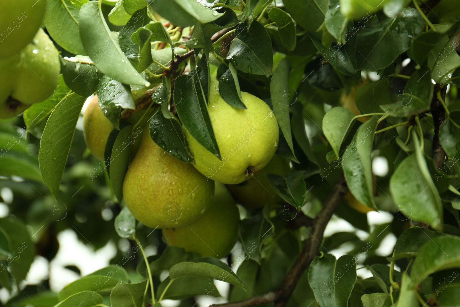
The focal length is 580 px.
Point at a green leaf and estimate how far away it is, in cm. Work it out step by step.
Location: (58, 140)
Opposite edges: (47, 187), (70, 91)
Size in the image = sqrt((70 - 47)^2 + (187 - 91)^2) = 99 px
Real size: about 7.7 cm
Distance = focal length * real size / size in the image = 580 * 7.7 / 99 = 45.1 cm
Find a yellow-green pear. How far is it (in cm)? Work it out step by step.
Location: (237, 138)
Opposite edges: (217, 181), (255, 96)
Size in the image = sqrt((255 - 217)^2 + (181 - 96)^2) = 93 px
Real size: about 6.7 cm
Distance = focal length * real size / size in the image = 580 * 6.7 / 93 = 41.8 cm
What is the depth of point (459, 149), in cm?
38.3
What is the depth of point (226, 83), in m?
0.422
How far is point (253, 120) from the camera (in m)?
0.412
